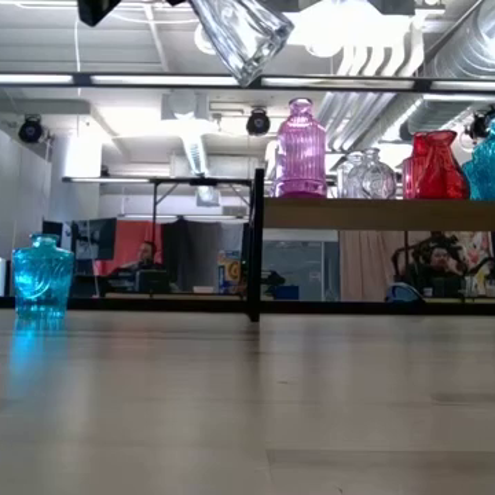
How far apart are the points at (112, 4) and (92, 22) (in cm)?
3.4
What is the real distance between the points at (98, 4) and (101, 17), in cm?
1.4
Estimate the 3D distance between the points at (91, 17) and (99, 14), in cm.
2.1
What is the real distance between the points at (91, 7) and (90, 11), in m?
0.006
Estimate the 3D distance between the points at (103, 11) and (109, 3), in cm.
1.2
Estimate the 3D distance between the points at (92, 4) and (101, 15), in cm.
2.7
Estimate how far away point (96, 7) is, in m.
0.47
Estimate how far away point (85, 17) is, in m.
0.45
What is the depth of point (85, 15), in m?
0.45
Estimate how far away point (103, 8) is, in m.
0.46
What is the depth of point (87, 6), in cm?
43.7
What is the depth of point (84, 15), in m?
0.45
